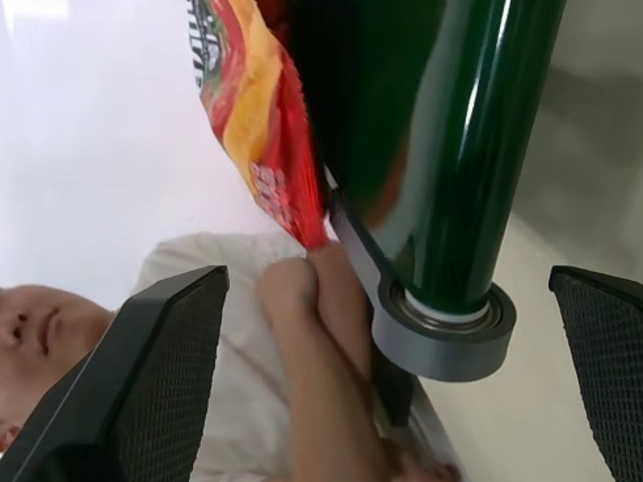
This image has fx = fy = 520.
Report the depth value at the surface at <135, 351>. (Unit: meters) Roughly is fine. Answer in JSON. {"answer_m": 0.07}
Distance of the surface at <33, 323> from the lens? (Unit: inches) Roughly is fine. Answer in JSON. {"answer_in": 22}
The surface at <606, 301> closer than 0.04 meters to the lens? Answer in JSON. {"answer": false}
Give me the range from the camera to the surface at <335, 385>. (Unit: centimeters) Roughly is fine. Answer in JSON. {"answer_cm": 54}
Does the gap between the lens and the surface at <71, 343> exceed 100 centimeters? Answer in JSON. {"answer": false}
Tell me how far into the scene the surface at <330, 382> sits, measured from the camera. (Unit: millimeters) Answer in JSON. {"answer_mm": 537}
